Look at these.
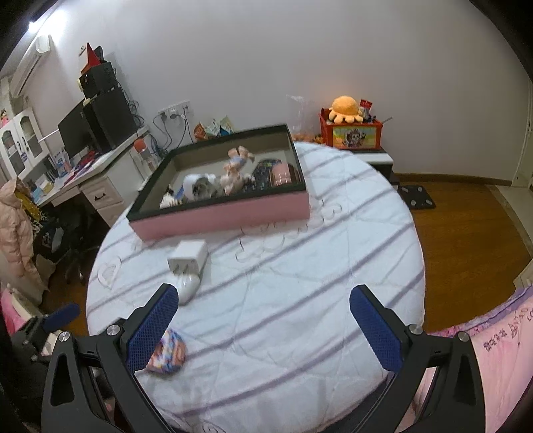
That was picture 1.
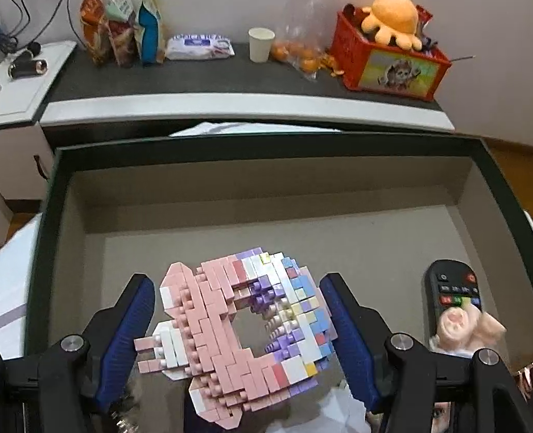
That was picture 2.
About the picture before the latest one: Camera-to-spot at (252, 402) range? 13.5 centimetres
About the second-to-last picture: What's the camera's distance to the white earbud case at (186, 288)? 22.3 centimetres
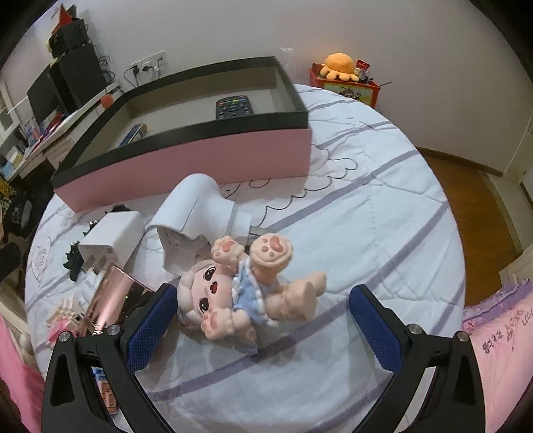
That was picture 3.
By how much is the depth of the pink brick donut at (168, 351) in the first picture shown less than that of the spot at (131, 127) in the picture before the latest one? 53.6 centimetres
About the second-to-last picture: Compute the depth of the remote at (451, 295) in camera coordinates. 17.3 centimetres
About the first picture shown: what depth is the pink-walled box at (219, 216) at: 28.0 centimetres
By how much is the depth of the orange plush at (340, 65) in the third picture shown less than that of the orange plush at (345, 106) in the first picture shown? 19.5 centimetres
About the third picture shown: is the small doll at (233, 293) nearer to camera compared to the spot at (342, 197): Yes
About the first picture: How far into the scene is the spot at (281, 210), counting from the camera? 27.3 centimetres
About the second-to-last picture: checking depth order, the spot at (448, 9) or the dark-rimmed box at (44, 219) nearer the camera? The dark-rimmed box at (44, 219)
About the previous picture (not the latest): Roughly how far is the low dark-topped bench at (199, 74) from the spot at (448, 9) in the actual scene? 91.2 centimetres
